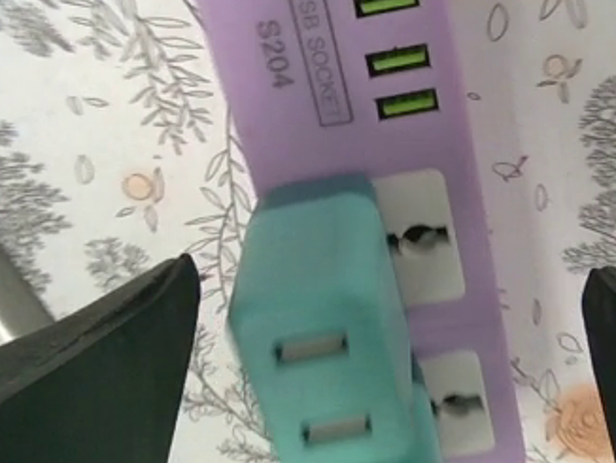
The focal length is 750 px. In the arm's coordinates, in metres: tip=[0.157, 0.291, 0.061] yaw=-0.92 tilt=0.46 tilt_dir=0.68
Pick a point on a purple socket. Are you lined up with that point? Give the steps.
Purple socket: at (329, 16)
Spot straight below the gripper: (390, 279)
Gap right in the picture ~ -0.012 m
Gap up in the picture ~ 0.049 m
Picture right, in the arm's axes = (cos(yaw), sin(yaw)) = (cos(-0.92), sin(-0.92)) = (0.606, -0.796)
Picture up, in the arm's axes = (-sin(yaw), cos(yaw)) = (0.796, 0.606)
Move = gap right * picture right + gap up * picture up = -0.012 * (0.606, -0.796) + 0.049 * (0.796, 0.606) = (0.032, 0.039) m
Target = tip + move = (0.157, 0.291) + (0.032, 0.039) = (0.189, 0.330) m
Distance to move = sqrt(0.032**2 + 0.039**2) = 0.050 m
Lined up (within 0.02 m)? 0.050 >= 0.02, so no
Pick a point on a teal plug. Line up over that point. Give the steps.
Teal plug: at (325, 348)
Spot straight below the gripper: (390, 279)
Gap right in the picture ~ -0.010 m
Gap up in the picture ~ 0.004 m
Picture right, in the arm's axes = (cos(yaw), sin(yaw)) = (cos(-0.92), sin(-0.92)) = (0.606, -0.796)
Picture up, in the arm's axes = (-sin(yaw), cos(yaw)) = (0.796, 0.606)
Move = gap right * picture right + gap up * picture up = -0.010 * (0.606, -0.796) + 0.004 * (0.796, 0.606) = (-0.003, 0.010) m
Target = tip + move = (0.157, 0.291) + (-0.003, 0.010) = (0.154, 0.301) m
Distance to move = sqrt((-0.003)**2 + 0.010**2) = 0.010 m
Lined up already (within 0.02 m)? 0.010 < 0.02, so yes
